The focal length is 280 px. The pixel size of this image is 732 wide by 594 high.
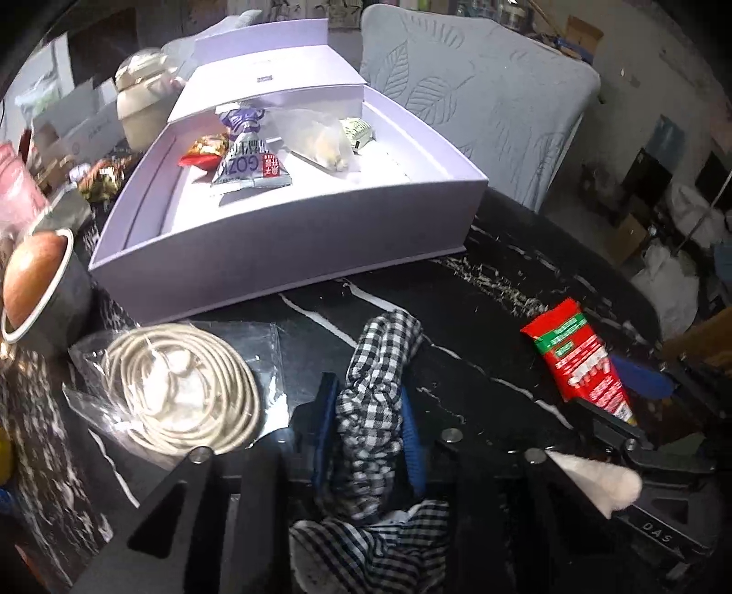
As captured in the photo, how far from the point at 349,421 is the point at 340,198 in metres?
0.092

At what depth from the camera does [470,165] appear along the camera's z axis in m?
0.140

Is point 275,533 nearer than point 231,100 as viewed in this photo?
Yes

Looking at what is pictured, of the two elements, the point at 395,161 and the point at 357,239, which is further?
the point at 395,161

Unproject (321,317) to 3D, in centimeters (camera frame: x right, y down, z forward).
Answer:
(-2.3, 0.4, 14.8)

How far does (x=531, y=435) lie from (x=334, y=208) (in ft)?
0.494

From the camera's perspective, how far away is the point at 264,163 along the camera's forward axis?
19.2 cm

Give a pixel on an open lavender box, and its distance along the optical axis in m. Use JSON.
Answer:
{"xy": [293, 242], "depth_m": 0.129}

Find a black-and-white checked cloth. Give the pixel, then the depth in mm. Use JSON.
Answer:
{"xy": [384, 338], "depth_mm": 121}

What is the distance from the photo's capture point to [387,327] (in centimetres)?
12.5

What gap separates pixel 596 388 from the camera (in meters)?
0.118

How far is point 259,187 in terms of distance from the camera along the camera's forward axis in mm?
196

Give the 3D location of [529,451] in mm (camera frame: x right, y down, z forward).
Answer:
(49, 42, 65)

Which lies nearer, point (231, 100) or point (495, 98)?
point (231, 100)

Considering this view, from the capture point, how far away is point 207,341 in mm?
114

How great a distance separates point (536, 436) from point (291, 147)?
11.49 inches

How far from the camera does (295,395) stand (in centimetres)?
12.5

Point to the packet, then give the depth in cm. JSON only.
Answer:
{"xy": [577, 357], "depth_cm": 12.8}

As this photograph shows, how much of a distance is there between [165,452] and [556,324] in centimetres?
21.8

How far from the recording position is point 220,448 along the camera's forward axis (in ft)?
0.316
